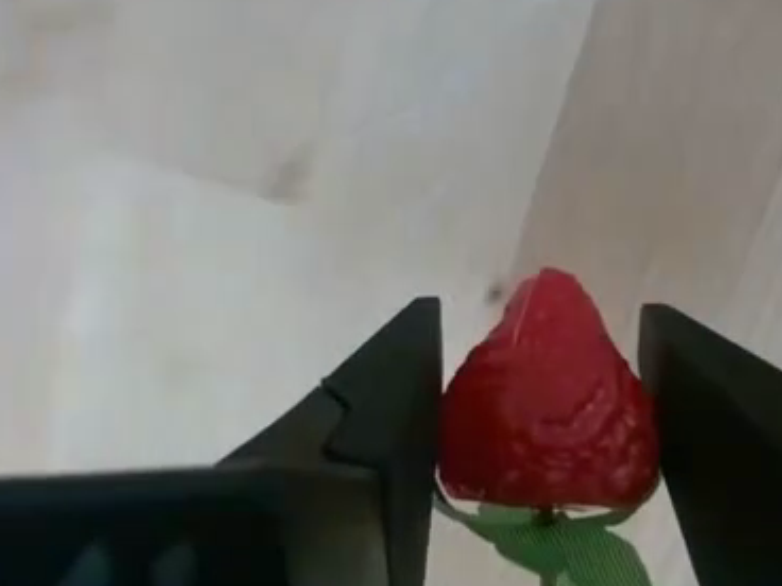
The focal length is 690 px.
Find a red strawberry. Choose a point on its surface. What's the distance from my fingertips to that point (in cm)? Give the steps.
Where the fingertips would meet: pixel (558, 340), depth ≈ 11.0 cm
Red strawberry: pixel (547, 408), depth ≈ 9.4 cm
Ahead = object depth − fingertip depth = 9.4 − 11.0 = -1.6 cm
Right of the fingertips ≈ -0.3 cm
Down from the fingertips ≈ 0.7 cm
Distance = √(ahead² + right² + down²) = √((-1.6)² + (-0.3)² + 0.7²) = 1.8 cm
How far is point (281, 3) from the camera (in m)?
0.14
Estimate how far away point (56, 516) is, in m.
0.04
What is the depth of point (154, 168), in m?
0.15
